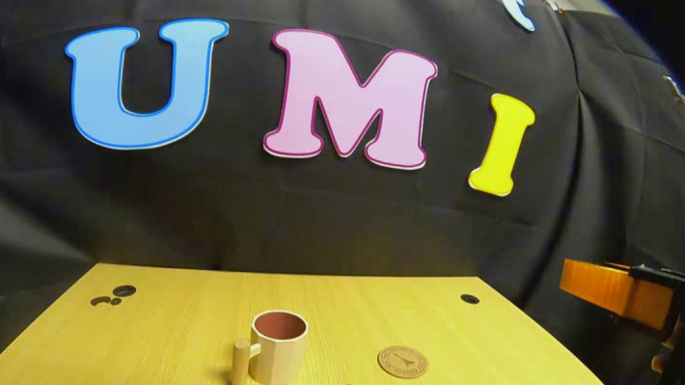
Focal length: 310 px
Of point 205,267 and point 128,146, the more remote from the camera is point 205,267.
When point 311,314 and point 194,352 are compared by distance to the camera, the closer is point 194,352.
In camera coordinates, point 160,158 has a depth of 53.2 cm.
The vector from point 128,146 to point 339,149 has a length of 41.4 cm.
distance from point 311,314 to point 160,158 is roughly 46.3 cm
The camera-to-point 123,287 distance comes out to 50.8 cm.
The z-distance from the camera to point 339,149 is 61.4 cm.
